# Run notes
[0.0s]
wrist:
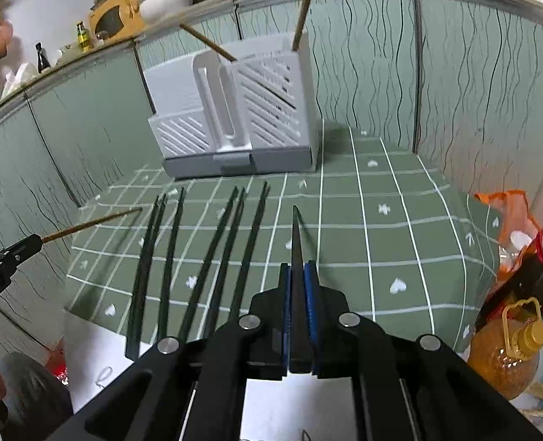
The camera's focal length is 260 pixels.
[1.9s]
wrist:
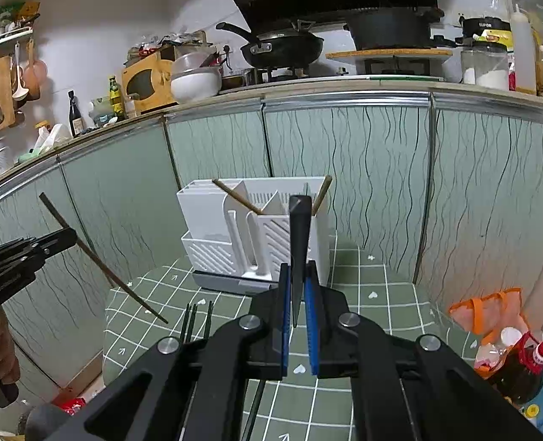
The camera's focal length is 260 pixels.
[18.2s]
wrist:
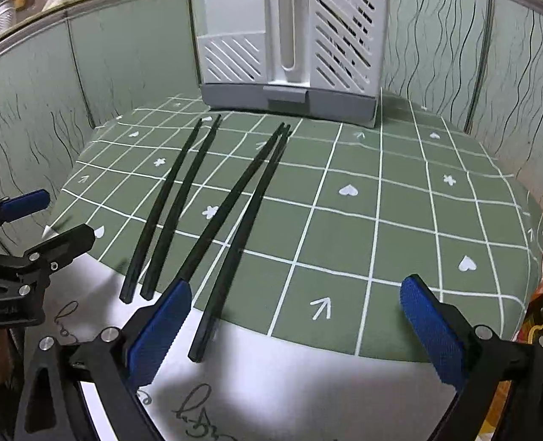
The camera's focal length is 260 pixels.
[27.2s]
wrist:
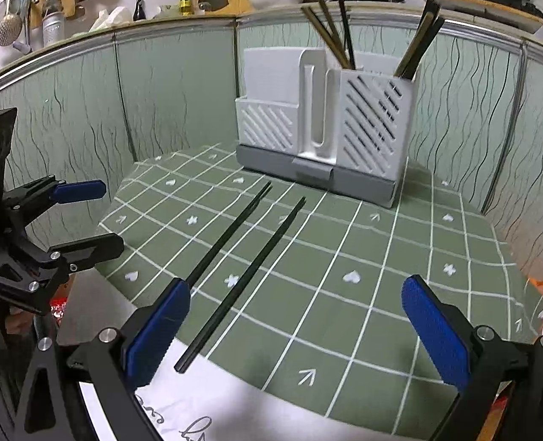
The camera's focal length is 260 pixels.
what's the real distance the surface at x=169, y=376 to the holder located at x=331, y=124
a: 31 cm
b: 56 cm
a
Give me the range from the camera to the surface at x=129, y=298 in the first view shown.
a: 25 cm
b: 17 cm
a
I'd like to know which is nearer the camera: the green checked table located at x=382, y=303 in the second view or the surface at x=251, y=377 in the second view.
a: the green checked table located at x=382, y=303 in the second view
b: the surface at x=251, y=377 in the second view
b
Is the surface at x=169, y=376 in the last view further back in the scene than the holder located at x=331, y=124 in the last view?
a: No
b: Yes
a
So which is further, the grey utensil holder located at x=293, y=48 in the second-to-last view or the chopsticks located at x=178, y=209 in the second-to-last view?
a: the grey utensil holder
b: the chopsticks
a
